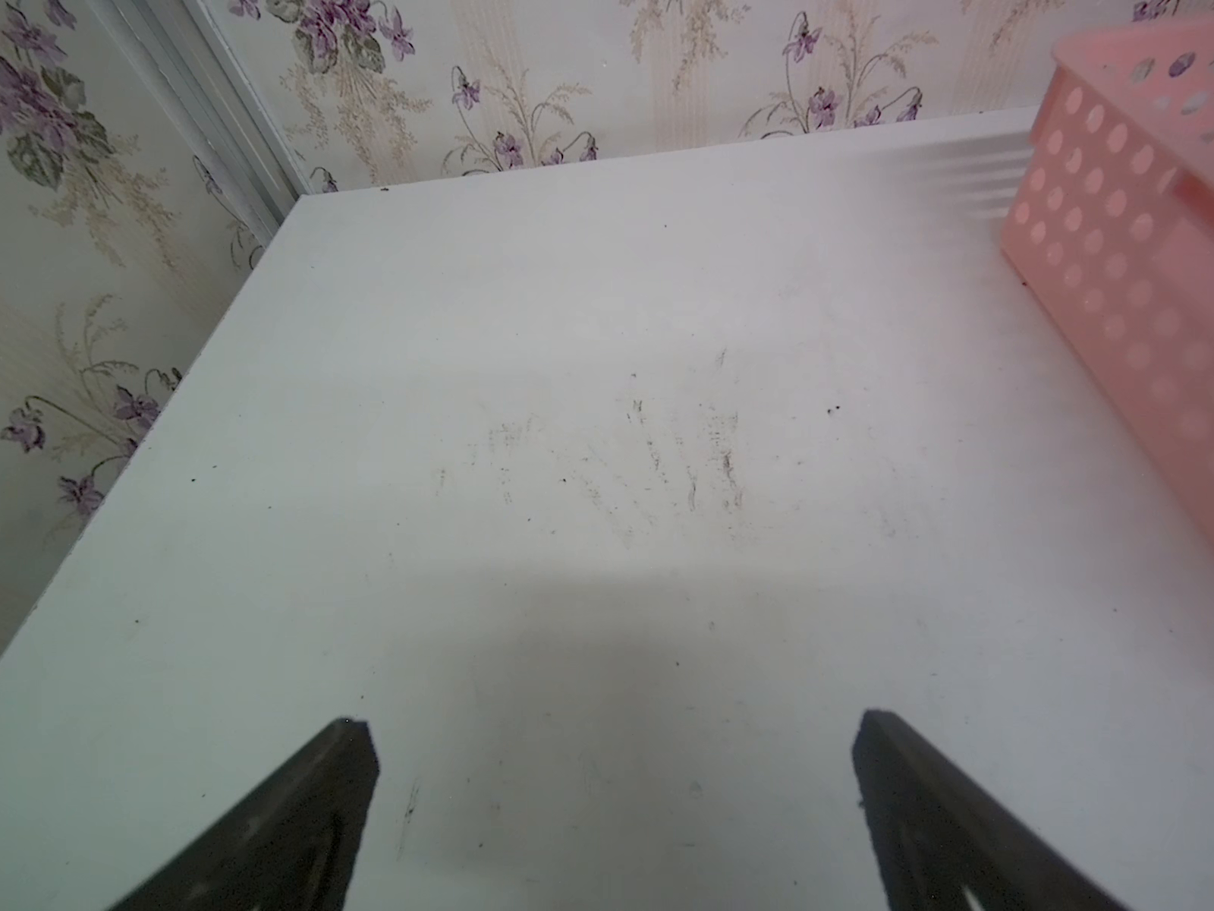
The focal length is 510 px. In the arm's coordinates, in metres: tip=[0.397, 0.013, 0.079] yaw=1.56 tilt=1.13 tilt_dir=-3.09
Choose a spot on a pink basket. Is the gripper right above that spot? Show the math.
Pink basket: pixel (1178, 229)
Where the gripper would land: (648, 788)
Error right in the image ~ 0.185 m
Error up in the image ~ 0.136 m
Image right, in the arm's axes = (cos(yaw), sin(yaw)) = (cos(1.56), sin(1.56)) = (0.011, 1.000)
Image up, in the arm's axes = (-sin(yaw), cos(yaw)) = (-1.000, 0.011)
Move = error right * image right + error up * image up = 0.185 * (0.011, 1.000) + 0.136 * (-1.000, 0.011) = (-0.134, 0.186) m
New position = tip + move = (0.397, 0.013) + (-0.134, 0.186) = (0.263, 0.199) m
Length of the move = sqrt((-0.134)**2 + 0.186**2) = 0.229 m
Lined up (within 0.02 m)? 0.229 >= 0.02, so no
